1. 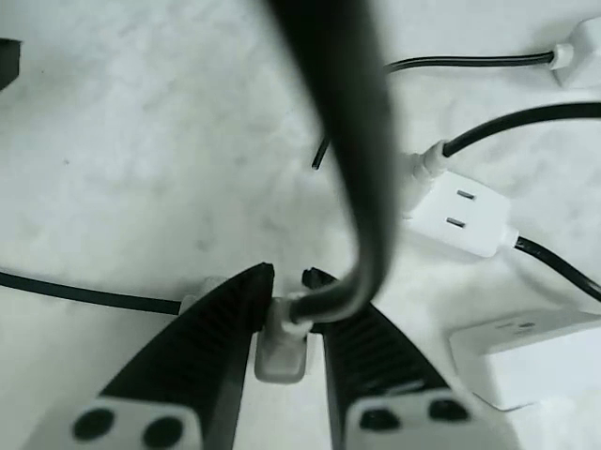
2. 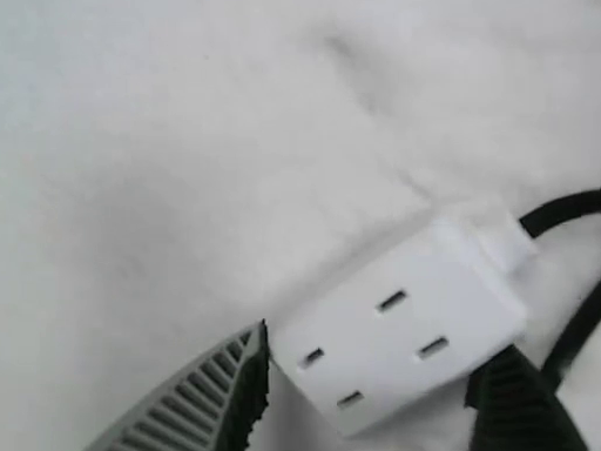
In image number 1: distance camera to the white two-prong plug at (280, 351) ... 120 mm
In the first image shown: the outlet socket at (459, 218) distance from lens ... 163 mm
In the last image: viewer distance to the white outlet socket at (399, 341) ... 102 mm
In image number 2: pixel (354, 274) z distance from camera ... 103 mm
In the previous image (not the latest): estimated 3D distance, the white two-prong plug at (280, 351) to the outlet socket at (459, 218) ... 88 mm
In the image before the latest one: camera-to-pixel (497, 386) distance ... 135 mm
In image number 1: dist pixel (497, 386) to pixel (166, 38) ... 207 mm
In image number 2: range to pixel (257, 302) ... 127 mm
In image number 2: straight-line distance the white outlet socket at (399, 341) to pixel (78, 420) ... 109 mm
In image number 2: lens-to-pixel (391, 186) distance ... 109 mm
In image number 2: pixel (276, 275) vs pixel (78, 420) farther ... pixel (78, 420)
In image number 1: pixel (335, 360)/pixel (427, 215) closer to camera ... pixel (335, 360)
